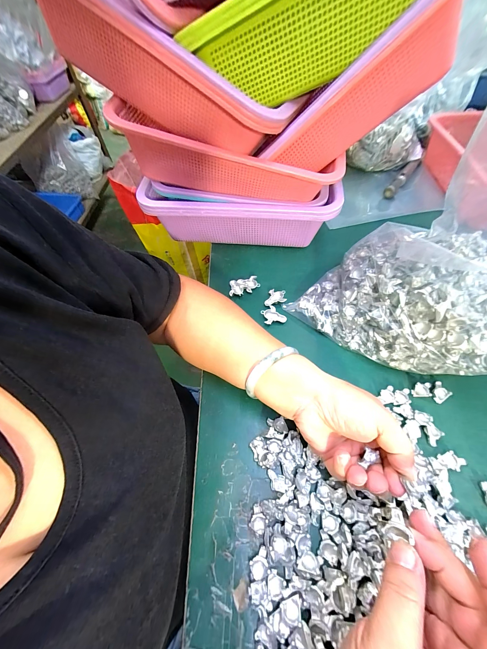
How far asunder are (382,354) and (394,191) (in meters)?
0.403

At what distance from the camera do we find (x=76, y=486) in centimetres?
13.8

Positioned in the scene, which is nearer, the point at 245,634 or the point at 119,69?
the point at 245,634

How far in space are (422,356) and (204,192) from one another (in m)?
0.354

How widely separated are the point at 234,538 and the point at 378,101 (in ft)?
1.551

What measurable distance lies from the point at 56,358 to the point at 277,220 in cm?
31.1

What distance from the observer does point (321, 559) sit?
207 millimetres

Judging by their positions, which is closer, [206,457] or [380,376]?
[206,457]

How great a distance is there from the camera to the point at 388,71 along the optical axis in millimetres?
250

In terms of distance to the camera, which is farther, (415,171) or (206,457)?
(415,171)

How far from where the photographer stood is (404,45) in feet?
0.763

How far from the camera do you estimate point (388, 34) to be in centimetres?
22.7

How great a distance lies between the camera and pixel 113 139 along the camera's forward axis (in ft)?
7.291

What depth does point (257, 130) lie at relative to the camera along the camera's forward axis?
0.262 meters

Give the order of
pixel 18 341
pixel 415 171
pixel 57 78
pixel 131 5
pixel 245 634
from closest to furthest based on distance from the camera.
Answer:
1. pixel 18 341
2. pixel 245 634
3. pixel 131 5
4. pixel 415 171
5. pixel 57 78

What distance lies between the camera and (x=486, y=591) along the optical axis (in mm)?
123

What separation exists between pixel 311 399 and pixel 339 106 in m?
0.308

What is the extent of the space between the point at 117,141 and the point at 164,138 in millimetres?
2601

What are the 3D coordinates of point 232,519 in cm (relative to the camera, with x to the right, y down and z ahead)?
(-1.1, 19.0, 22.6)

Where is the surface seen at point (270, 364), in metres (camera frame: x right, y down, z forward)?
(0.025, 0.040, 0.230)

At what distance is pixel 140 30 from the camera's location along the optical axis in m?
0.220

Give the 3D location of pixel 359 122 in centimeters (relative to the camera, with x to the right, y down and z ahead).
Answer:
(13.4, -23.2, 29.0)

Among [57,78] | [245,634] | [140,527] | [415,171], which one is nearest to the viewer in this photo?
[140,527]
